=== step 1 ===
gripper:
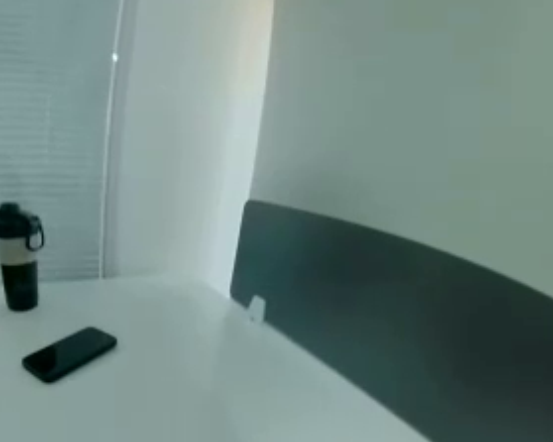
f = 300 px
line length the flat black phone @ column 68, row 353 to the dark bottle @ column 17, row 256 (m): 0.229
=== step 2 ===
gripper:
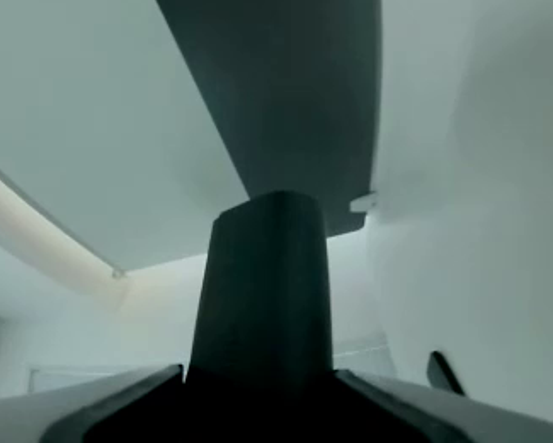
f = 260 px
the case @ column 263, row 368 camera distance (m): 0.092
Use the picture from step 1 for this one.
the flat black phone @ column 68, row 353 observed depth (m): 0.337
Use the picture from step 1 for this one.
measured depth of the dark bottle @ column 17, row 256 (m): 0.408
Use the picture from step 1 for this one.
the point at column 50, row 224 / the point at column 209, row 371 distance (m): 0.563
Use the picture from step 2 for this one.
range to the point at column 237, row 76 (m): 0.320
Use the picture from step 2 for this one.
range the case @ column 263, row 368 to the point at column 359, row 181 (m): 0.468
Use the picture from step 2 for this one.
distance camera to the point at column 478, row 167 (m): 0.206
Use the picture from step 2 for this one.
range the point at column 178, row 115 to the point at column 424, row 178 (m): 0.452
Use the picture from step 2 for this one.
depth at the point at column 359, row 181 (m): 0.505
